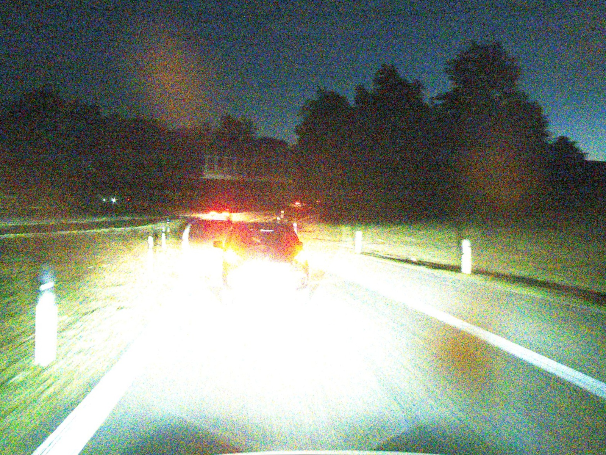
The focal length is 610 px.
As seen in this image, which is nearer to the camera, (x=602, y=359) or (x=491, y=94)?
(x=602, y=359)

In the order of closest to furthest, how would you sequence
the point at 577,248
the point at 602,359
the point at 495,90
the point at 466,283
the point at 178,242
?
the point at 602,359 < the point at 466,283 < the point at 577,248 < the point at 178,242 < the point at 495,90

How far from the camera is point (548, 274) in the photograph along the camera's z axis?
19938 millimetres

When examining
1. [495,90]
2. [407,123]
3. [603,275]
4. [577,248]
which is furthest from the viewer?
[495,90]

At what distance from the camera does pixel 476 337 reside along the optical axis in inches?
317

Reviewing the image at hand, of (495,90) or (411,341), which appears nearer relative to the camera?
(411,341)

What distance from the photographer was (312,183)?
5739 centimetres

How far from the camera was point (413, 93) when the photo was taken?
57284 mm

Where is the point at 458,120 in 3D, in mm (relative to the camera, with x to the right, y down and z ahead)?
(12023, -7886, 47098)

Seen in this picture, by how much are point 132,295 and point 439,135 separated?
133 ft

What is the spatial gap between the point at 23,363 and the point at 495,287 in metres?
11.0

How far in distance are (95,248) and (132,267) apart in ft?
29.9

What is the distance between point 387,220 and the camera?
49403 millimetres

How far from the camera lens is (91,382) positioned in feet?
19.5

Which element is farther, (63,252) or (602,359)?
(63,252)

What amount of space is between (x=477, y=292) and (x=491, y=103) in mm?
42495

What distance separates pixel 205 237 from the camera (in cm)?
3866

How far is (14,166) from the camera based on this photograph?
77958 millimetres

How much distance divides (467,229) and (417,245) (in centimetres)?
720

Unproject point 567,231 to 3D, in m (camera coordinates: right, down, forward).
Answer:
(13.19, 0.21, 30.49)

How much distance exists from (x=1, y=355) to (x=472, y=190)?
44057 mm

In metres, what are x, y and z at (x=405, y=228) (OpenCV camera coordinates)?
(7.75, 0.04, 46.06)

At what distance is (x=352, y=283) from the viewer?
49.3ft
